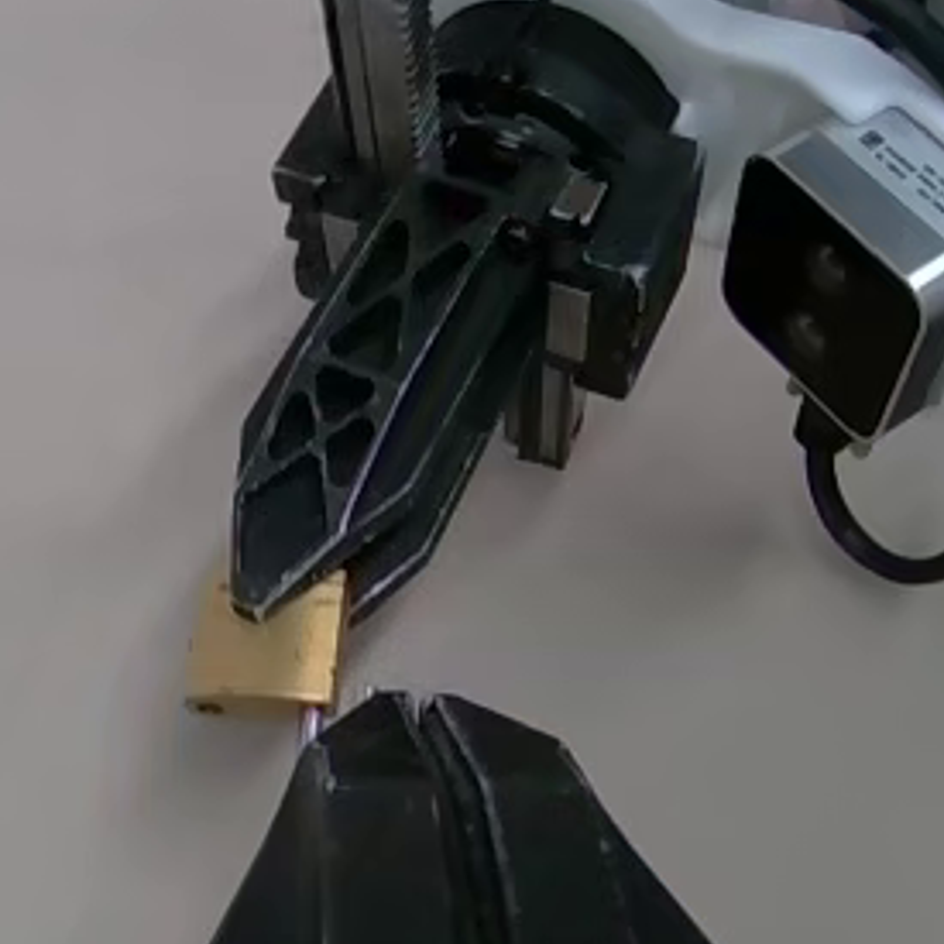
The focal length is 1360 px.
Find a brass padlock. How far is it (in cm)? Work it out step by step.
Location: (262, 653)
Edges: (190, 640), (341, 644)
Apparent span = √((341 - 190)² + (644 - 640)²) = 151 px
Actual span ≈ 2.3 cm
Depth = focal length · actual span / apparent span = 1360 · 2.3 / 151 = 20.7 cm
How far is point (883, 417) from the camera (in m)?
0.196
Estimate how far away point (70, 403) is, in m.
0.284
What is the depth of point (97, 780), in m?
0.234
